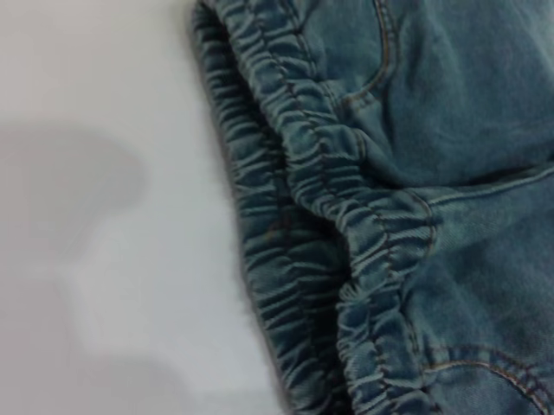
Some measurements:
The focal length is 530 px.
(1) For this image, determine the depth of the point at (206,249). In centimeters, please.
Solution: 20.9 centimeters
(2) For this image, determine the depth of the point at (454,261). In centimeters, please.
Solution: 26.3 centimeters
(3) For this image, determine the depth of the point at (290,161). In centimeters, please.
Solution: 21.8 centimeters
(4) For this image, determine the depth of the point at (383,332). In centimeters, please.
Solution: 21.6 centimeters
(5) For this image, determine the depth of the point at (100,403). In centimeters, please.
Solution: 17.6 centimeters
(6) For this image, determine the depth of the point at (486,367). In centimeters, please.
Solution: 24.7 centimeters
